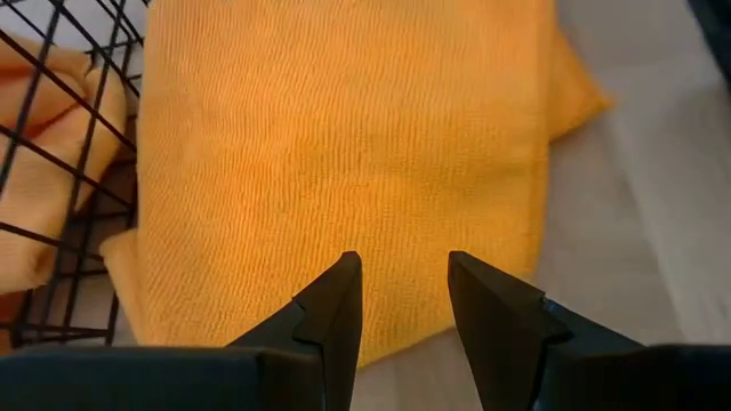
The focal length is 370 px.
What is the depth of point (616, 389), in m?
0.042
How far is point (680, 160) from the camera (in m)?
0.137
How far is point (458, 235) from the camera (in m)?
0.129
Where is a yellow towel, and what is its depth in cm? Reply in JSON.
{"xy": [346, 115], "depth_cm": 13.9}
